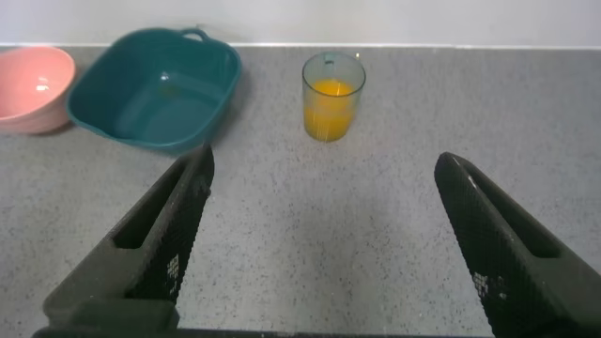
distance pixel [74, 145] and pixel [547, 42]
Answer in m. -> Just about 0.879 metres.
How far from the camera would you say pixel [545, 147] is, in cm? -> It's 48.0 centimetres away.
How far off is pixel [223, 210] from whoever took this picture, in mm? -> Roughly 416 millimetres.
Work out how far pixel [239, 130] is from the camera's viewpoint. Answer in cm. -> It's about 48.7 centimetres away.
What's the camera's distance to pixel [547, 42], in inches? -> Estimated at 23.6 inches.
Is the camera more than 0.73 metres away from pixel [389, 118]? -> Nope.
